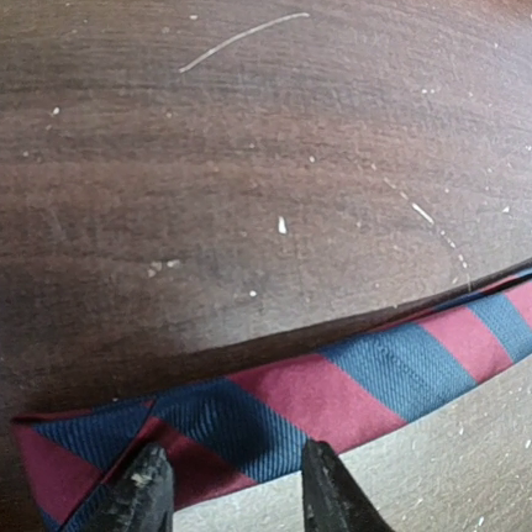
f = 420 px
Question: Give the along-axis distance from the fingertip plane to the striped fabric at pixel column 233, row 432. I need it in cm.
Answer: Looks like 1.5 cm.

